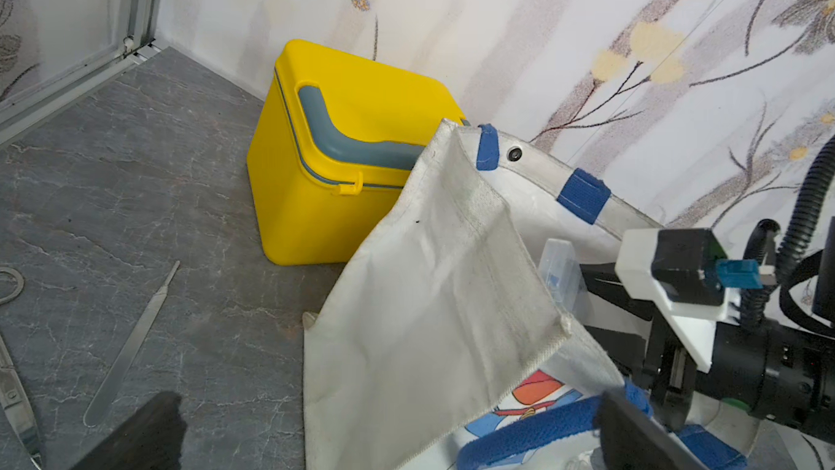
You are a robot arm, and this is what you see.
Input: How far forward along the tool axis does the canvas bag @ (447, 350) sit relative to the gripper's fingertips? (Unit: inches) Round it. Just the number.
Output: 4
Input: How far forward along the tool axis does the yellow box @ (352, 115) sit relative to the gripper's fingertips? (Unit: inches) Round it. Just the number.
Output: 11
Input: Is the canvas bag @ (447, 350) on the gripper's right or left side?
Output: right
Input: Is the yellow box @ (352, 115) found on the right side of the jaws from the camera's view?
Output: No.
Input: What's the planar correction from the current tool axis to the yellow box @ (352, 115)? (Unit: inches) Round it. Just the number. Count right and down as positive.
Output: -1, 1
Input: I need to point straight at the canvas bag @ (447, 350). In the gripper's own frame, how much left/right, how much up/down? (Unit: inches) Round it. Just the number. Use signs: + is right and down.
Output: 1, 4
